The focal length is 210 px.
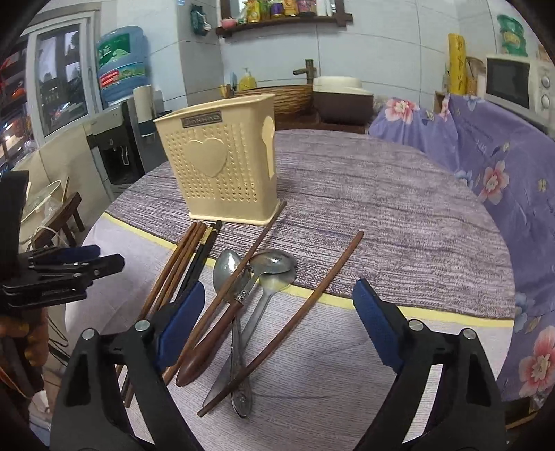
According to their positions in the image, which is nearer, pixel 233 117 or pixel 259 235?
pixel 233 117

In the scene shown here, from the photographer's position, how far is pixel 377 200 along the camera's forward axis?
11.62 inches

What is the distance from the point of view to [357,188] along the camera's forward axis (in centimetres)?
32.8

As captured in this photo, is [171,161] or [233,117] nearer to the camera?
[233,117]

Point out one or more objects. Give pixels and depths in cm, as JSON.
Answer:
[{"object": "spoons", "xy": [256, 273], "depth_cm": 19.8}]

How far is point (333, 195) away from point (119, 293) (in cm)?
32.7

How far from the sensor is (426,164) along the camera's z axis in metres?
0.378

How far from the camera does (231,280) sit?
0.632 feet

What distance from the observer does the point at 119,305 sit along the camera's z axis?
0.181m

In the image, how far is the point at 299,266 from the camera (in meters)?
0.217

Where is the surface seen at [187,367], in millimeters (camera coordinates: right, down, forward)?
(-71, 112, 128)

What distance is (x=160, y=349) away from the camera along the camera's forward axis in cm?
6.0

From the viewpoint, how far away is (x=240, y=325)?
169 mm

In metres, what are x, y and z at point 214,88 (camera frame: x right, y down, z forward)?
(-0.368, -0.786, 1.019)

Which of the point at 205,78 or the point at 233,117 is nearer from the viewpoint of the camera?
the point at 233,117

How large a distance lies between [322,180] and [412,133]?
0.533 m

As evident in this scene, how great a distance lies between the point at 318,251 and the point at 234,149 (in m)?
0.143

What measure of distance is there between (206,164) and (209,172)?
1.2cm
